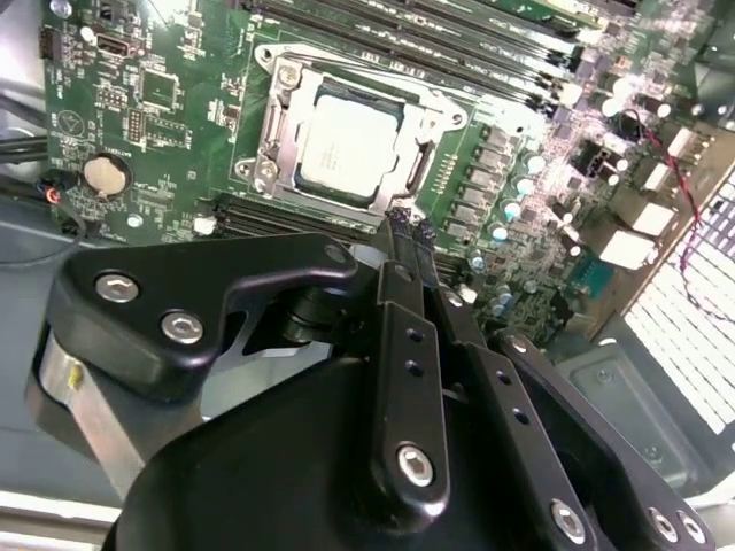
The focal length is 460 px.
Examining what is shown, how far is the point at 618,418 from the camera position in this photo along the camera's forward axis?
0.204 m

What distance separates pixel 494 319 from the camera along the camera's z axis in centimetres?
28.6

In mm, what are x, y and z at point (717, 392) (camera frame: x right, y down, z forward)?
(142, 48, 182)

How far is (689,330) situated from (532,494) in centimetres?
18.1

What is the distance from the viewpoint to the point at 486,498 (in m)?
0.071

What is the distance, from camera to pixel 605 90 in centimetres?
21.3

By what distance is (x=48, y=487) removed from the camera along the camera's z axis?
133mm

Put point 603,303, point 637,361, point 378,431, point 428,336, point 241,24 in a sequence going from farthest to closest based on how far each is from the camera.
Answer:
point 603,303, point 637,361, point 241,24, point 428,336, point 378,431

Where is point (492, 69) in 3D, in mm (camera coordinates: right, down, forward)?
(58, -94, 208)

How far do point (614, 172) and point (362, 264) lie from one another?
16.9cm

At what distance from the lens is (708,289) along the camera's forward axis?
0.650 feet

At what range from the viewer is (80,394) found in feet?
0.233

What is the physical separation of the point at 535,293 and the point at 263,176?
173mm

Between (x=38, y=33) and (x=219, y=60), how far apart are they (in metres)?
0.077

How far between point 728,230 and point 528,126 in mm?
98

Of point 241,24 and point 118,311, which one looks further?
point 241,24

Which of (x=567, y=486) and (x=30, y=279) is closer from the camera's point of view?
(x=567, y=486)

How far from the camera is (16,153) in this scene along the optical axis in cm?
23.6

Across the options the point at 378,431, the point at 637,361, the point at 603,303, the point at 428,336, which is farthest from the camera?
the point at 603,303

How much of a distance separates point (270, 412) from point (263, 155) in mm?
178

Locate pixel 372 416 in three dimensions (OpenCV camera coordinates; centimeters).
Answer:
(0.1, 2.2, 6.9)

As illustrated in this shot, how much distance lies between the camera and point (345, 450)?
6.8 centimetres
